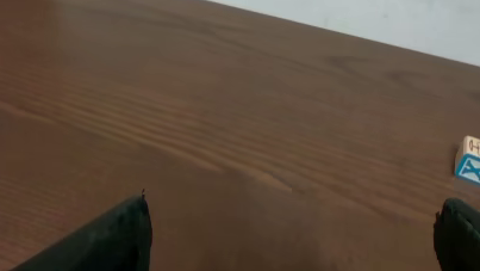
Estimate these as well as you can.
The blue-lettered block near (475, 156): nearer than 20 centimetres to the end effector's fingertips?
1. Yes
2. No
2.
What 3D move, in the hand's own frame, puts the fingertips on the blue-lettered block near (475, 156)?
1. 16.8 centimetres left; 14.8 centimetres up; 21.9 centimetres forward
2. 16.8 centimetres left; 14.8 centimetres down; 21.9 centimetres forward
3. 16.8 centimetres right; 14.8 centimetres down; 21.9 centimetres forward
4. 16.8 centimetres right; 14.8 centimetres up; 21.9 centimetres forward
3.
